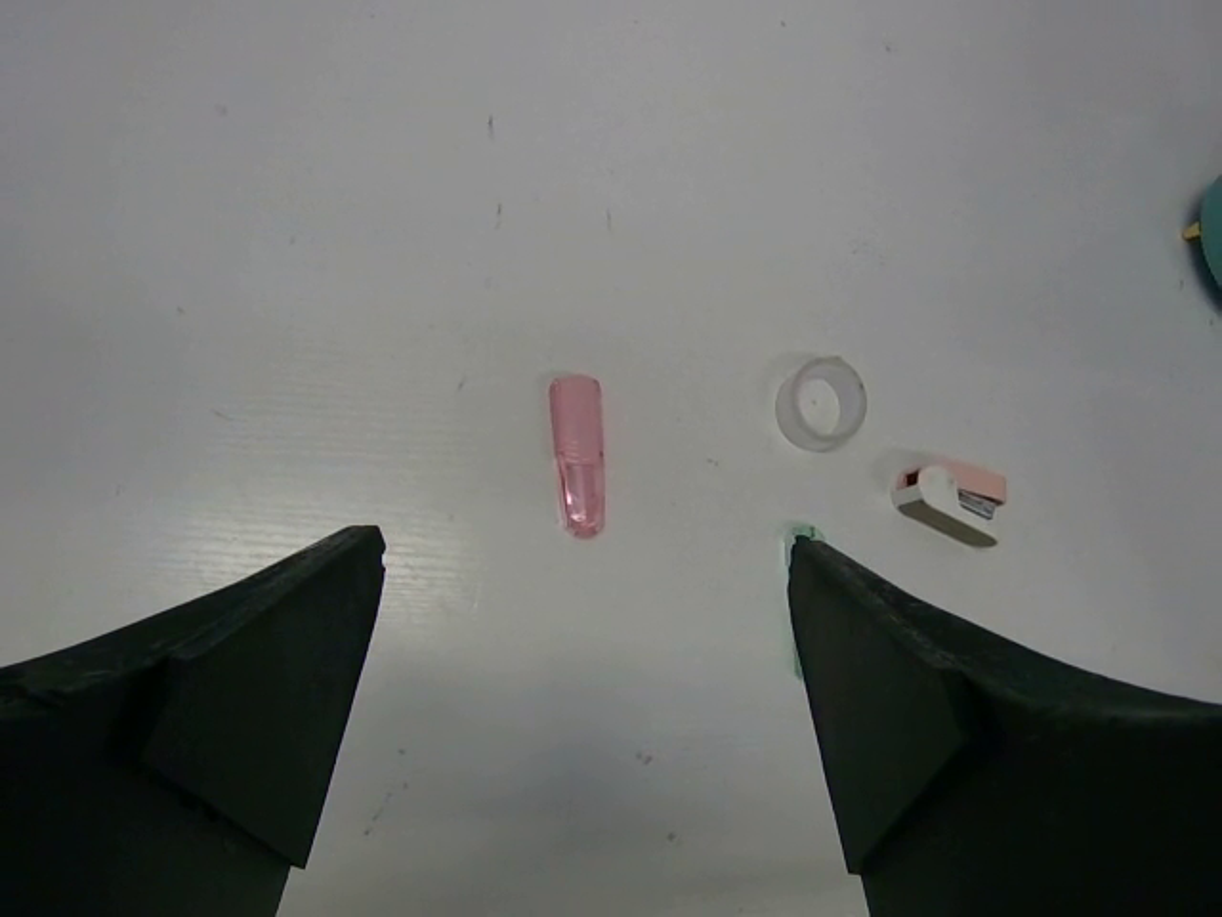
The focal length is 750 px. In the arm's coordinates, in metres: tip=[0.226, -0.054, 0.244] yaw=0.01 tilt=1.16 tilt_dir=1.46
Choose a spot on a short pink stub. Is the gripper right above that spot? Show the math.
Short pink stub: pixel (575, 392)
Where the gripper would land: (473, 617)
Error right in the image ≈ 0.046 m
Error up in the image ≈ 0.117 m
Image right, in the arm's axes = (cos(yaw), sin(yaw)) = (cos(0.01), sin(0.01)) = (1.000, 0.010)
Image up, in the arm's axes = (-sin(yaw), cos(yaw)) = (-0.010, 1.000)
Move = error right · image right + error up · image up = 0.046 · (1.000, 0.010) + 0.117 · (-0.010, 1.000) = (0.045, 0.117) m
Target = tip + move = (0.226, -0.054) + (0.045, 0.117) = (0.271, 0.063) m
Length of the move = √(0.045² + 0.117²) = 0.125 m
Lined up (within 0.02 m)? 0.125 ≥ 0.02, so no
